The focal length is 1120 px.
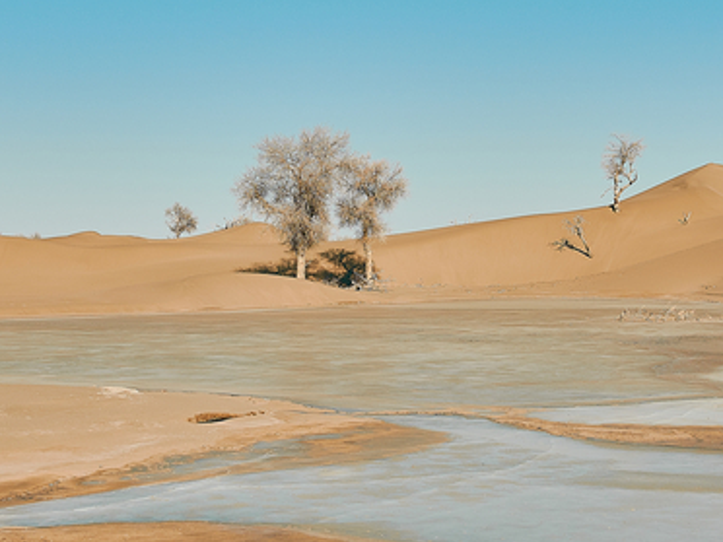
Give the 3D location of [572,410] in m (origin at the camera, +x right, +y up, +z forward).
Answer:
(2.29, -1.53, 12.52)

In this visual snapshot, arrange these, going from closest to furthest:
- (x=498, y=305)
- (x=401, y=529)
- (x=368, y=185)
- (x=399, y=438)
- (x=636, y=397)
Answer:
(x=401, y=529)
(x=399, y=438)
(x=636, y=397)
(x=498, y=305)
(x=368, y=185)

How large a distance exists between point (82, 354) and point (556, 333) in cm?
995

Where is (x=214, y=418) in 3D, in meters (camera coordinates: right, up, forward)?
(-1.61, -1.61, 12.21)

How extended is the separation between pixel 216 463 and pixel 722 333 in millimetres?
16321

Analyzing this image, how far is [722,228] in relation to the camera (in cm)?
5752

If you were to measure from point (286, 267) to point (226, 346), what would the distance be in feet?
115

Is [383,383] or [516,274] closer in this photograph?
[383,383]

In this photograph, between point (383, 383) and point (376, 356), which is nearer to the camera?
point (383, 383)

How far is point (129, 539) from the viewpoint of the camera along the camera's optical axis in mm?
6794

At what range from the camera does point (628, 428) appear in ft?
36.7

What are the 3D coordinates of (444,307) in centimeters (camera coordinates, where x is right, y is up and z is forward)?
(259, -118, 3615)

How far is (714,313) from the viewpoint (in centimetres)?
2999

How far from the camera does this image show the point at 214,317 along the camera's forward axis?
3449 centimetres

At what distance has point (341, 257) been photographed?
57043 millimetres

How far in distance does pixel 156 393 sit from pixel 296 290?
30.1 meters

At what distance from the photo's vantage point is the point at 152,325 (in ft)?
98.4

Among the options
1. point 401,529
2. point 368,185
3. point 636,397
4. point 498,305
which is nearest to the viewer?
point 401,529

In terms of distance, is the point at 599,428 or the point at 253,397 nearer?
the point at 599,428

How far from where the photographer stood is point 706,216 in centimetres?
6219

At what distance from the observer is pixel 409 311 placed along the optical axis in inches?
1379

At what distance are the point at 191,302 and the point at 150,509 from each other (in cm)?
3338

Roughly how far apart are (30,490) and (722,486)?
5.11 metres
